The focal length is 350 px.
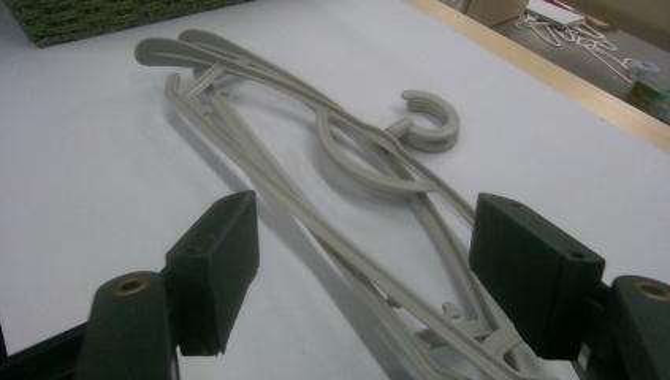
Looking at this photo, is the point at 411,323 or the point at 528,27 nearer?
the point at 411,323

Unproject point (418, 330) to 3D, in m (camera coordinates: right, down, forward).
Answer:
(0.050, 0.083, 0.203)

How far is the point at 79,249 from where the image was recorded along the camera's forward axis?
21.7 cm

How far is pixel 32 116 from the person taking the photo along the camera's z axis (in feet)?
0.94

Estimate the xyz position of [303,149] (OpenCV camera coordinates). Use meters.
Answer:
(-0.026, -0.034, 0.288)

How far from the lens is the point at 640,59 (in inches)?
69.42

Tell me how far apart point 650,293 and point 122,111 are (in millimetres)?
349

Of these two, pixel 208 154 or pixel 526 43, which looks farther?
pixel 526 43

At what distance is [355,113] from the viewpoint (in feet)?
1.06

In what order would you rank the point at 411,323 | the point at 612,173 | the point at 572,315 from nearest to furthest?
the point at 572,315 → the point at 411,323 → the point at 612,173

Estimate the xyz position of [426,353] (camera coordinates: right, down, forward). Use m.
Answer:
(0.050, 0.090, 0.187)

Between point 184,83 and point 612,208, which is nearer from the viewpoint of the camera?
point 612,208

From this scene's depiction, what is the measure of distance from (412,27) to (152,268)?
400mm

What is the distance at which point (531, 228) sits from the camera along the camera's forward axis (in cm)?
7.9

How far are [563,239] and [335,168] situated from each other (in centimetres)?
21.2

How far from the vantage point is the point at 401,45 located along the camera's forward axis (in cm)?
40.7

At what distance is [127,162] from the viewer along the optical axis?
0.866 feet

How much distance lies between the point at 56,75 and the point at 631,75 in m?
2.21

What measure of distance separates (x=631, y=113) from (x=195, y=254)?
0.51 m

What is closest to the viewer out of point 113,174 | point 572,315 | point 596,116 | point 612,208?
point 572,315

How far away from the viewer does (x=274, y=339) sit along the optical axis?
195mm

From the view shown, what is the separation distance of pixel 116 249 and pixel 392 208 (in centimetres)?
18.9

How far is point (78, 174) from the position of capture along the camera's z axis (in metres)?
0.25
